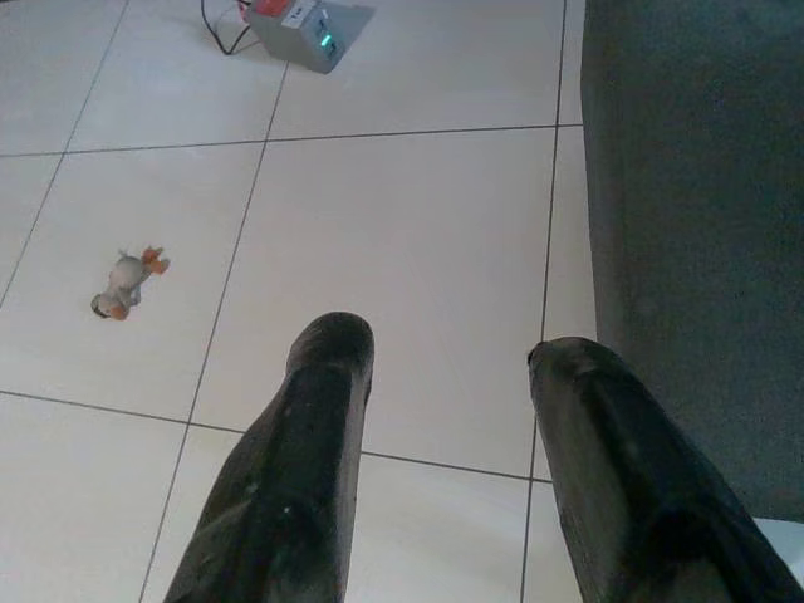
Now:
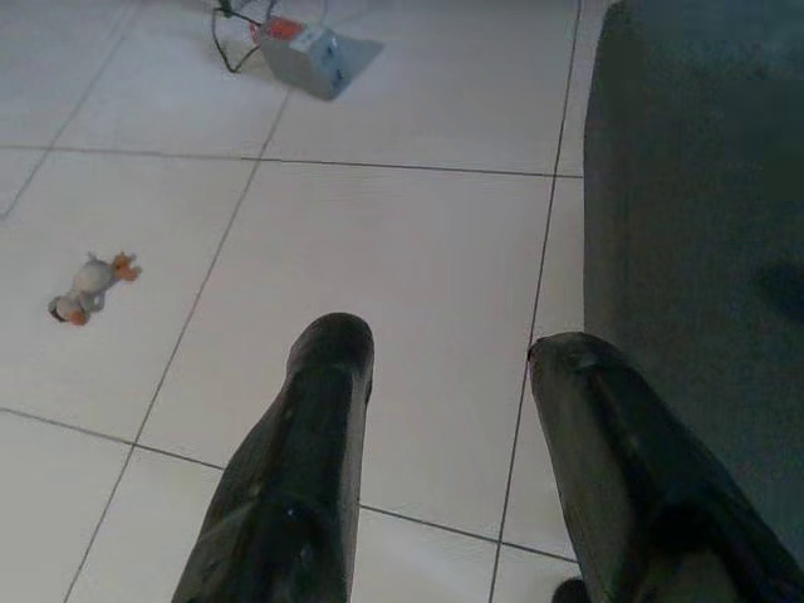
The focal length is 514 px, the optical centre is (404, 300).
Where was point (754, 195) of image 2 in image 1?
[741, 140]
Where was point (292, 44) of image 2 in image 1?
[284, 21]
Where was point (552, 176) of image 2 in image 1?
[554, 126]
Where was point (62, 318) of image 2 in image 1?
[104, 314]
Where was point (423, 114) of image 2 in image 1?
[421, 78]
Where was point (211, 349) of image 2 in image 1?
[245, 329]
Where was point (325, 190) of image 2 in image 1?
[334, 165]
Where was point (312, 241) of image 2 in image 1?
[327, 217]
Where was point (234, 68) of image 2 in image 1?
[229, 50]
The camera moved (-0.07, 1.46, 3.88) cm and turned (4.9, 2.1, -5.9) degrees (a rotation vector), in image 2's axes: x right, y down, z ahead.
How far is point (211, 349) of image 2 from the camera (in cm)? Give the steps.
Same point in image 1: (245, 329)
Lens distortion: small
Without the rotation = (245, 329) rotated by (-4.9, -2.1, 5.9) degrees = (218, 356)
Parallax in x = 218 - 211 = 7 px, too small to triangulate
Depth by eye ≈ 83.2 cm
